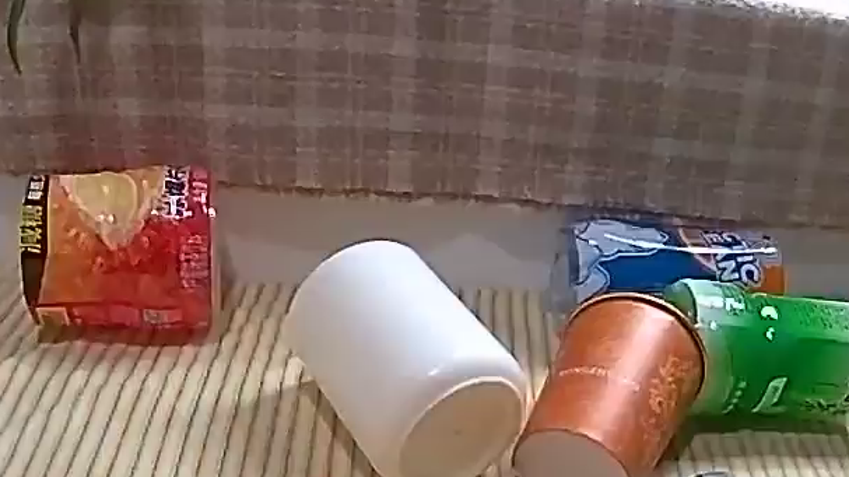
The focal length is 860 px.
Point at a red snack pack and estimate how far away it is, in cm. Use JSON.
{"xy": [122, 253], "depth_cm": 40.6}
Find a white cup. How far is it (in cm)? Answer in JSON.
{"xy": [402, 360], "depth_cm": 32.8}
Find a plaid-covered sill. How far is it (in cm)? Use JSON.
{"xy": [437, 60], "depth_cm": 43.1}
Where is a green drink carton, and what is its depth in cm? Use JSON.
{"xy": [792, 356], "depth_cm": 36.1}
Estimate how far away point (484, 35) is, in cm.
42.3
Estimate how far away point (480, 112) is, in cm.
44.2
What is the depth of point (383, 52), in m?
0.43
